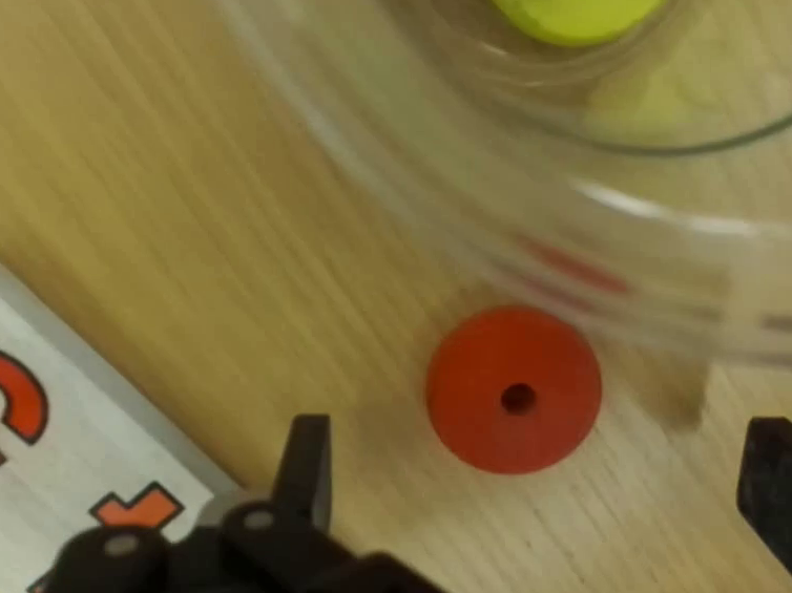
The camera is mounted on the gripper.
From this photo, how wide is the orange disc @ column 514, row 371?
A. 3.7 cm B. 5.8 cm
A
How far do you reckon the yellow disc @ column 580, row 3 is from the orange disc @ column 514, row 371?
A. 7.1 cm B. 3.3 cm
A
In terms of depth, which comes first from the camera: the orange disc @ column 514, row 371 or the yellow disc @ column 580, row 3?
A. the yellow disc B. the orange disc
A
